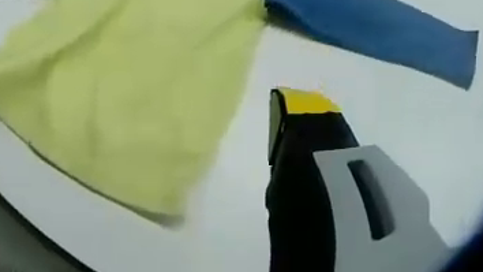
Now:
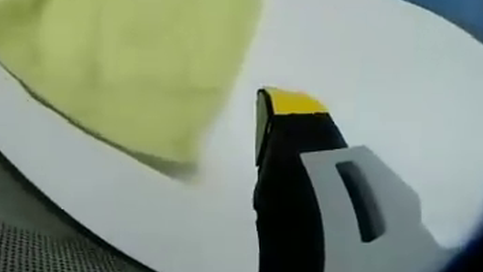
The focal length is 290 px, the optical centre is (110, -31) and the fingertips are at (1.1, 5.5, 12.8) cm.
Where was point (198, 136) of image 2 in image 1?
[186, 193]
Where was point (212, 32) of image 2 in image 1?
[201, 103]
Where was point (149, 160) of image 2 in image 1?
[142, 212]
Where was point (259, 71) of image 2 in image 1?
[242, 137]
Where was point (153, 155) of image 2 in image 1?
[146, 208]
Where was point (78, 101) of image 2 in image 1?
[80, 162]
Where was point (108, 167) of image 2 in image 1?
[107, 218]
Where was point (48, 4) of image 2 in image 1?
[51, 73]
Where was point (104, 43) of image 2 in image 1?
[104, 111]
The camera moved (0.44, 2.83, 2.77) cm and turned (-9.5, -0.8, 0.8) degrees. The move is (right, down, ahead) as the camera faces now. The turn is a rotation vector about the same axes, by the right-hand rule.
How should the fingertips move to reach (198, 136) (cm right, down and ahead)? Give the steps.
Same point in image 1: (186, 193)
Lens distortion: too large to triangulate
Depth ≈ 15.1 cm
Right of the camera ≈ 5.4 cm
Down from the camera ≈ 10.3 cm
Offset = (right, down, depth) - fingertips = (5.4, 10.3, 15.1) - (1.1, 5.5, 12.8) = (4.3, 4.8, 2.3) cm
Between the fingers? no
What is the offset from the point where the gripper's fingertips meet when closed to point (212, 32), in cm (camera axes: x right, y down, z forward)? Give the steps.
Same point in image 1: (201, 103)
Lens distortion: too large to triangulate
Depth ≈ 21.4 cm
Right of the camera ≈ 8.0 cm
Down from the camera ≈ 4.9 cm
Offset = (right, down, depth) - fingertips = (8.0, 4.9, 21.4) - (1.1, 5.5, 12.8) = (6.9, -0.6, 8.6) cm
Between the fingers? no
